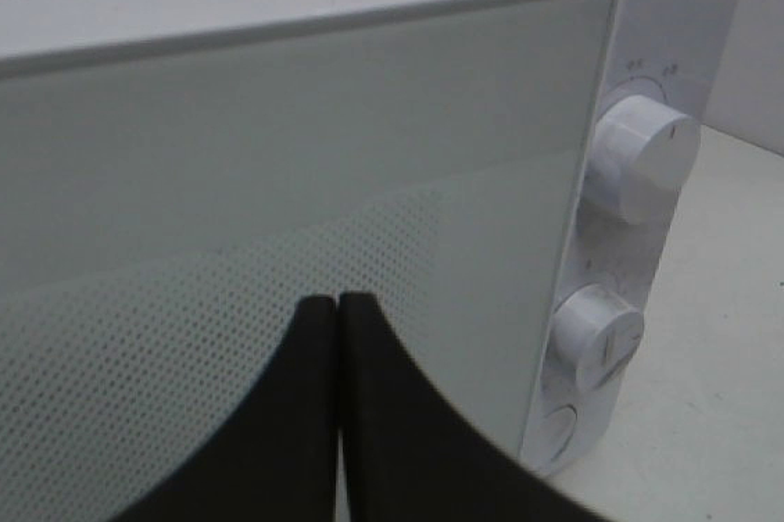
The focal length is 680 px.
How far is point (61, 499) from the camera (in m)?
0.136
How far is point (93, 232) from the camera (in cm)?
11.5
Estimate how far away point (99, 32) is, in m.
0.107
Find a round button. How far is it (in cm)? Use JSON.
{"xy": [597, 329], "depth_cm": 23.4}
